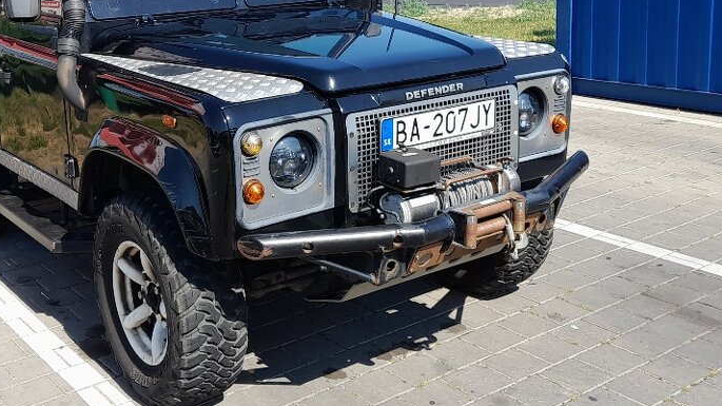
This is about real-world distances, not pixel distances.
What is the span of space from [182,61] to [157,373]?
1329 millimetres

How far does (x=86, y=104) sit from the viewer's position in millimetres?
4275

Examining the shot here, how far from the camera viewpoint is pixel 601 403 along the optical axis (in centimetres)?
409

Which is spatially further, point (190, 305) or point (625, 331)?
point (625, 331)

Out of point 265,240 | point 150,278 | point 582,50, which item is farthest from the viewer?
point 582,50

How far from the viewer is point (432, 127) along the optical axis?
390 centimetres

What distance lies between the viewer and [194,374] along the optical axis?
3.83m

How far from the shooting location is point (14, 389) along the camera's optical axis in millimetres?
4317

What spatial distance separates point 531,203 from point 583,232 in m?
2.40

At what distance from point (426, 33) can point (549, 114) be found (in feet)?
2.26

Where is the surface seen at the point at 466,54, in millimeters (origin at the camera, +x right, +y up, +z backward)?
(457, 647, -4127)

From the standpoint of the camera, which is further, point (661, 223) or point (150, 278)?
point (661, 223)

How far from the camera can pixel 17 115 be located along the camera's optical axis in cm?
509

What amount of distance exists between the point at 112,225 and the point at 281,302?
1398 millimetres

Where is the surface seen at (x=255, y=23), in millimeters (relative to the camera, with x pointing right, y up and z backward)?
(-513, 872, -4573)

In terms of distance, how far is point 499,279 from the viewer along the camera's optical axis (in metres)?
5.04

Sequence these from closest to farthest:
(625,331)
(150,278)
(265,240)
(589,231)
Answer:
(265,240), (150,278), (625,331), (589,231)

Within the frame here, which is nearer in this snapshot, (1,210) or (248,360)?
(248,360)

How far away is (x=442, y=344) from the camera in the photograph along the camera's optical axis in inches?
185

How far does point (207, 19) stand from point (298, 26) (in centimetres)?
46

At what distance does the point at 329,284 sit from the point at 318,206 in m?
0.47

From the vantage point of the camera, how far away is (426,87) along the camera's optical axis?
153 inches

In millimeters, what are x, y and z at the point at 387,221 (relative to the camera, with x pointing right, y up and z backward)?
(101, -73, -3723)
